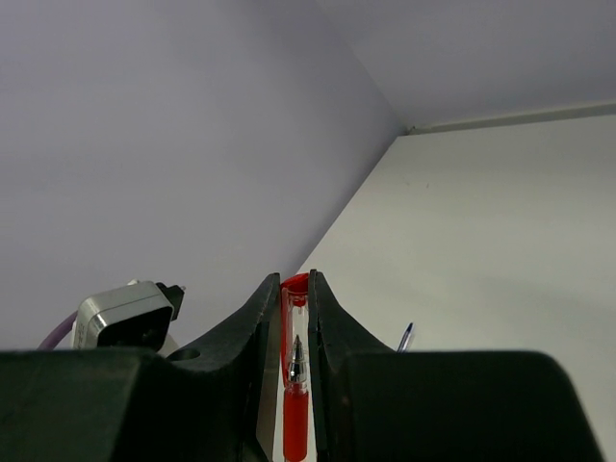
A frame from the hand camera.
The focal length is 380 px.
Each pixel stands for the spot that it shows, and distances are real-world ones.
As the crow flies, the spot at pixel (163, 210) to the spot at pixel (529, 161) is 22.4in.
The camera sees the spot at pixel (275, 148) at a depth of 28.3in.
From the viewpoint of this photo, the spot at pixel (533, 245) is 17.4in away.
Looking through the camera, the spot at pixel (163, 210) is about 25.0in away.
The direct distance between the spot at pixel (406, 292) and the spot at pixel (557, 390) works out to 20.2in.
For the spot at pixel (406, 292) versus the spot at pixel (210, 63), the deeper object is the spot at pixel (210, 63).
